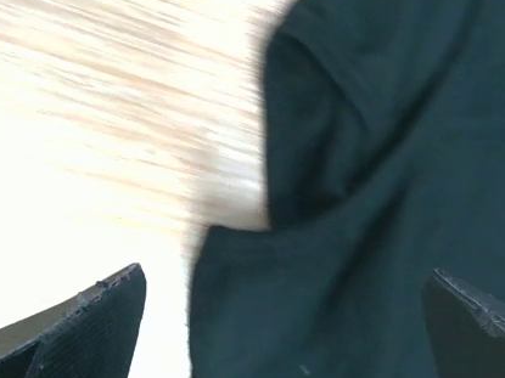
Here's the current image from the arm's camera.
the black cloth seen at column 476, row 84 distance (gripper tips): 6.4 in
